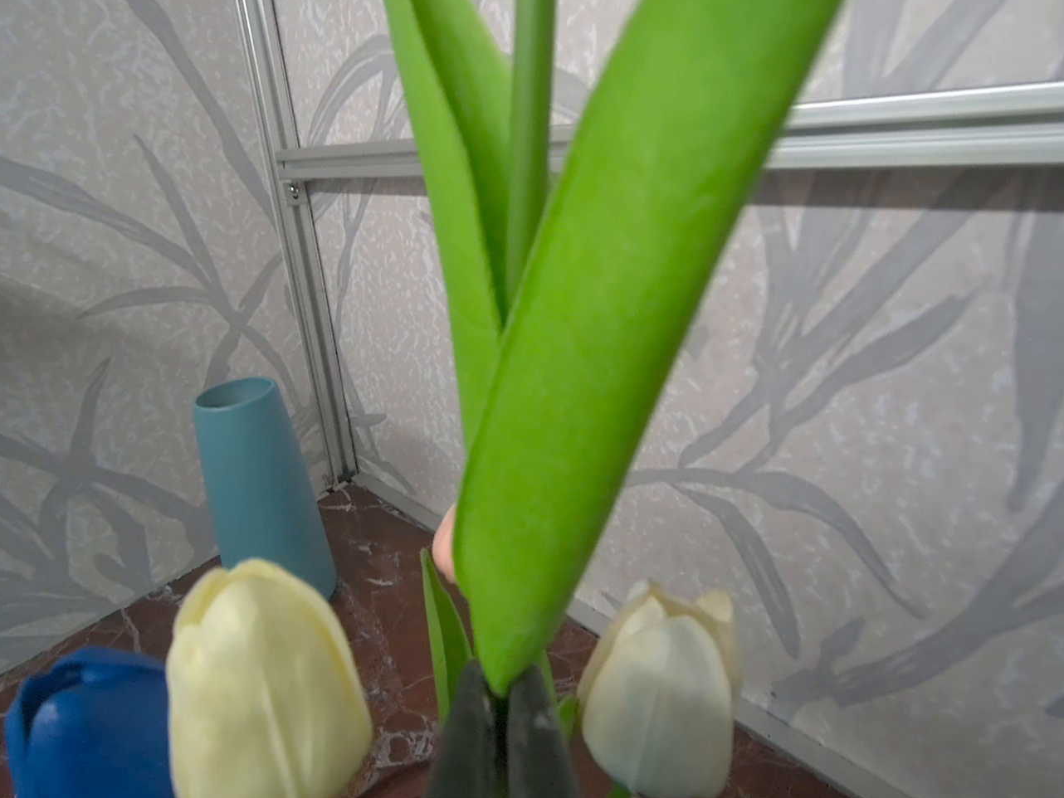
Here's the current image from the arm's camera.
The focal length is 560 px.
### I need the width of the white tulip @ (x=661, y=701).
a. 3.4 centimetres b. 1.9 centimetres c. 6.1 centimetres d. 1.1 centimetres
a

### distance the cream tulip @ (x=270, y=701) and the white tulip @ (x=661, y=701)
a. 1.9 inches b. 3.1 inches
b

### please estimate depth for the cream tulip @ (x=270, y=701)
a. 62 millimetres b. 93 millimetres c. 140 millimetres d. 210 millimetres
b

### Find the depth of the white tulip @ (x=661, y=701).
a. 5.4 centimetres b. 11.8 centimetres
b

